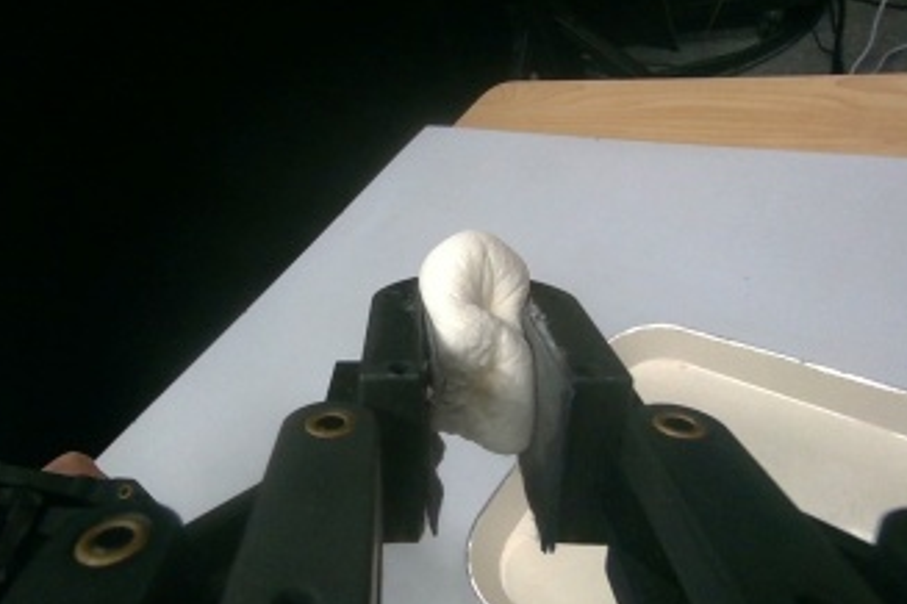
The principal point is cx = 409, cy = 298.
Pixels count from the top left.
(1) x, y, z in millimeters of the marshmallow relative to the camera (x right, y down, z forward)?
Solution: (12, -5, 115)
